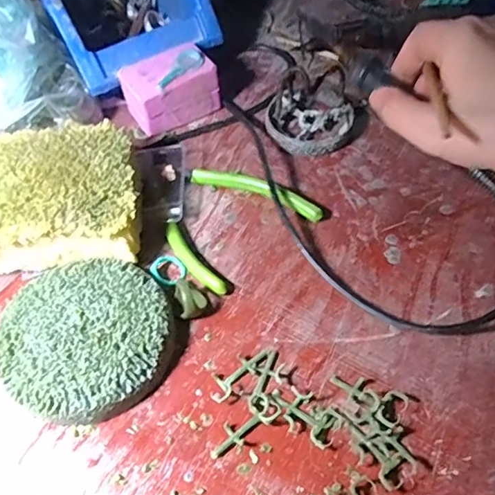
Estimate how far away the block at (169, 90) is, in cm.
40.1
